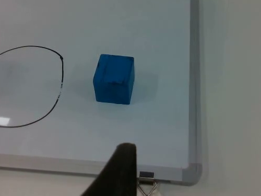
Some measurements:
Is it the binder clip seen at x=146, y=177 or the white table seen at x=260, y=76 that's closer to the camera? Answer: binder clip
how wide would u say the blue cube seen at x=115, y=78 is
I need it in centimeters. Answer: 6
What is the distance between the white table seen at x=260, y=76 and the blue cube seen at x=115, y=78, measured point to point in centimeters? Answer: 23
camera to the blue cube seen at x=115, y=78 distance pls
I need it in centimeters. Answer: 42
